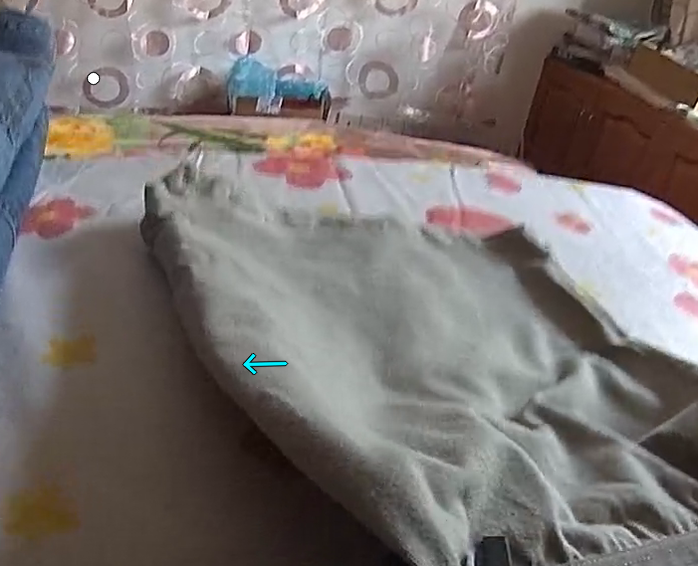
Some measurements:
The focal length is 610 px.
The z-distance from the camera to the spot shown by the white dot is 1.94 m.
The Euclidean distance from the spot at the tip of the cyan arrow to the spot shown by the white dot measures 2.10 m.
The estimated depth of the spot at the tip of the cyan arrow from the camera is 0.19 m.
